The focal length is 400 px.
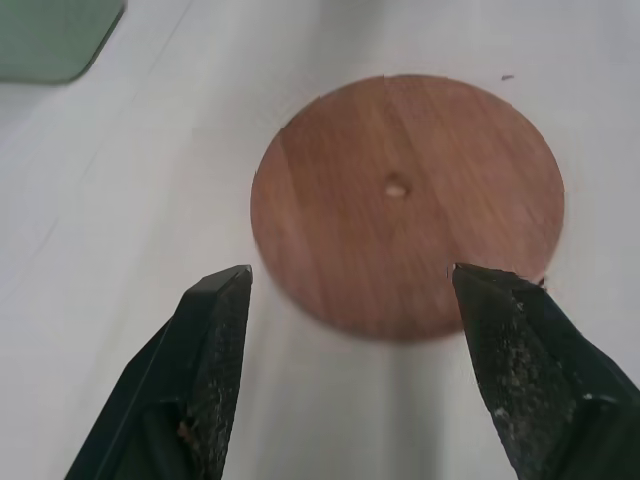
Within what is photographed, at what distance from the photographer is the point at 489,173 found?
17.3 cm

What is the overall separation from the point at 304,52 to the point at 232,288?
20.3 cm

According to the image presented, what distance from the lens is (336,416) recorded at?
0.486 feet

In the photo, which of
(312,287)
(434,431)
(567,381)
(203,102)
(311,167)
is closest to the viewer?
(567,381)

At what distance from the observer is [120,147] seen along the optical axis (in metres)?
0.236

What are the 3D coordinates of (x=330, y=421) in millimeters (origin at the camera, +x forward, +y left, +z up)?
(148, -4, -68)

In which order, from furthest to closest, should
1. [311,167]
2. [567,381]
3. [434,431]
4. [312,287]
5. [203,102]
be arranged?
[203,102], [311,167], [312,287], [434,431], [567,381]

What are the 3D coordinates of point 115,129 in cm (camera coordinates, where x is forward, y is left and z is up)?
(24.4, 12.7, 7.0)

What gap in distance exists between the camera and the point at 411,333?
152 mm

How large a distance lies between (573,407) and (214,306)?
2.38 inches

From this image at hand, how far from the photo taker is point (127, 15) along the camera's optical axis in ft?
0.977

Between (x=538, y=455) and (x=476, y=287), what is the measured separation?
0.115 ft

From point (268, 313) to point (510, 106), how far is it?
149mm

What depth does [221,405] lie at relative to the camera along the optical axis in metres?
0.072

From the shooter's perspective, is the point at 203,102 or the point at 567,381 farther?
the point at 203,102

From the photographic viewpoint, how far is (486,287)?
0.084 metres

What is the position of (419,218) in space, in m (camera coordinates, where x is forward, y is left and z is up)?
(0.170, -0.043, 0.010)

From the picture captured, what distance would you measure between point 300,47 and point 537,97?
0.461ft

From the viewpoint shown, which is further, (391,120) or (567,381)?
(391,120)

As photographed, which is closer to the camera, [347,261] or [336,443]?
[336,443]

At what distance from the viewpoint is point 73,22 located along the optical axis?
0.822 ft

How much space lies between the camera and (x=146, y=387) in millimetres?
60

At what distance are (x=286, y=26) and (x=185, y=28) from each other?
0.252 ft
